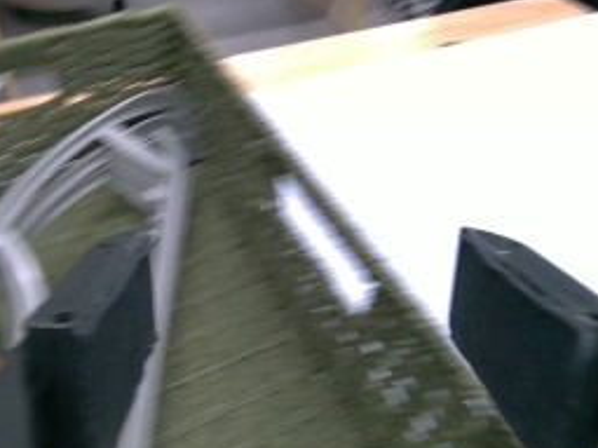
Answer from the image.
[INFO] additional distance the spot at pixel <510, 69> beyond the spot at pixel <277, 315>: 248 mm
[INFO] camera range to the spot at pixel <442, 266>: 355 mm
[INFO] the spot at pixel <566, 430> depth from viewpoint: 74 mm
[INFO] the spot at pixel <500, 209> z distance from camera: 400 mm
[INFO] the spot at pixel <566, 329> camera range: 72 mm
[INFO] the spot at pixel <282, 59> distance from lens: 538 mm
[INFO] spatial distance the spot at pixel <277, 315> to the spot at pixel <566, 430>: 235 mm
